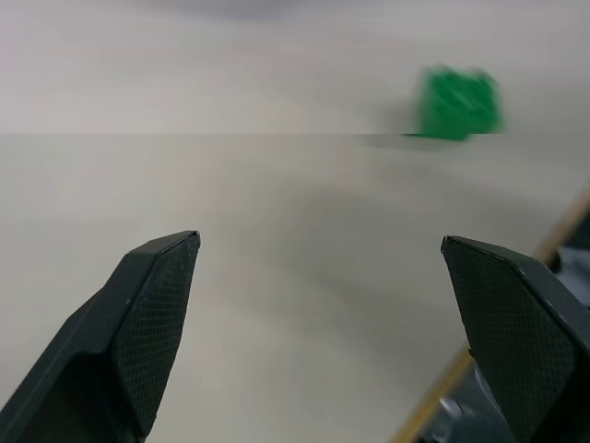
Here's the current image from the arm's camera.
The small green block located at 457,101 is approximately 0.04 m in width.
